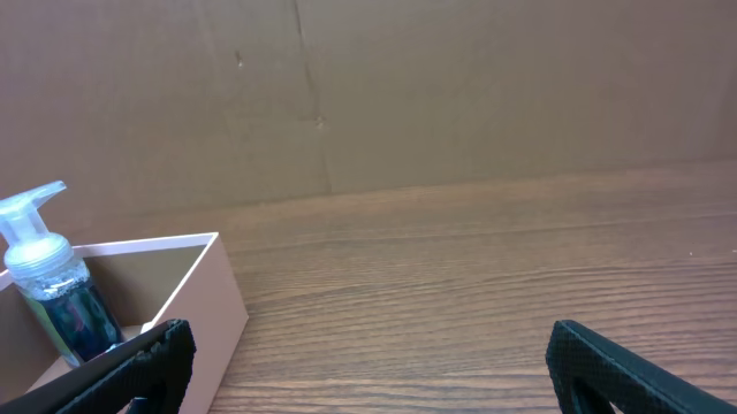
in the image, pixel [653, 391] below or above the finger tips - below
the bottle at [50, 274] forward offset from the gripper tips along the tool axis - 178mm
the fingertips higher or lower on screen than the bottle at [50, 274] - lower
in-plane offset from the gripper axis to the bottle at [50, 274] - left: 259mm, then down: 105mm
